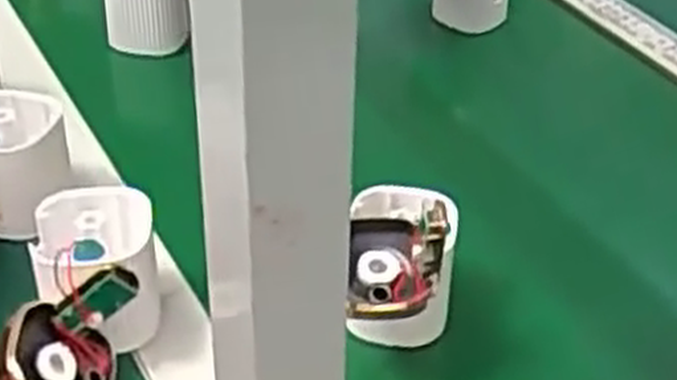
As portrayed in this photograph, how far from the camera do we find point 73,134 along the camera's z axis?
640 mm

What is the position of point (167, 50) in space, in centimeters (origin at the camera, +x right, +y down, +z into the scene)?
(-12.6, -10.5, 78.0)

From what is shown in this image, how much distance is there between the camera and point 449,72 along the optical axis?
2.708 feet

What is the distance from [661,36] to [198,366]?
1.600 feet

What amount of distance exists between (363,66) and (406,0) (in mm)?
73

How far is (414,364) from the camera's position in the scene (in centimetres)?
54.5

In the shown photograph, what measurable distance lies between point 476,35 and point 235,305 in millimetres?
394

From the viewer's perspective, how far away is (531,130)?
29.23 inches

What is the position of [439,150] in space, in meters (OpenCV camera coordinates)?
(0.078, -0.031, 0.787)

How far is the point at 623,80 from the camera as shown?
2.486 feet

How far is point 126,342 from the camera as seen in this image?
1.716 ft

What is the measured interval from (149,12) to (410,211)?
0.323 metres

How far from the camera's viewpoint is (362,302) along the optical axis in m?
0.477

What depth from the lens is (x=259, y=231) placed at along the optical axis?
334mm

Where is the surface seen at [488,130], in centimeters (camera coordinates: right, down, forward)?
(11.4, -4.5, 77.3)

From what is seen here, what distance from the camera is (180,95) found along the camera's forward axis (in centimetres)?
83.3

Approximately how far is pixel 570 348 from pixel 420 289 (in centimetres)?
12.0

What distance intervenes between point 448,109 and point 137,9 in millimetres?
247
